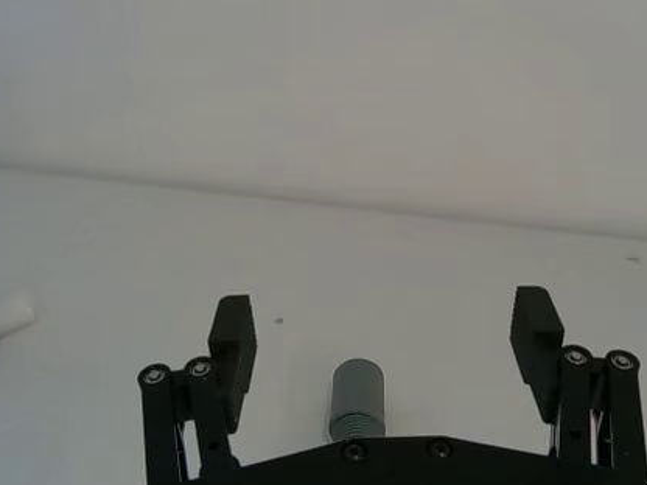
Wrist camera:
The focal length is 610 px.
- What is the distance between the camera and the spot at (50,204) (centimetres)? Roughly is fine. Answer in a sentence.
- The distance between the lens and the spot at (50,204) is 57 centimetres.
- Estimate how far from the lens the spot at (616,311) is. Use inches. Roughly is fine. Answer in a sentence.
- From the lens, the spot at (616,311) is about 17 inches away.
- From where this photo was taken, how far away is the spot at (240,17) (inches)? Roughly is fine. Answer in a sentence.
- The distance from the camera to the spot at (240,17) is 19 inches.
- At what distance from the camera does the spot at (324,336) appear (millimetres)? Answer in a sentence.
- The spot at (324,336) has a depth from the camera of 416 millimetres.
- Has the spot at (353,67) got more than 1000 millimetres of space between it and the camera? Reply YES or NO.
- NO
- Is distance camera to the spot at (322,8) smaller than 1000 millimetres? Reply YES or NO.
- YES
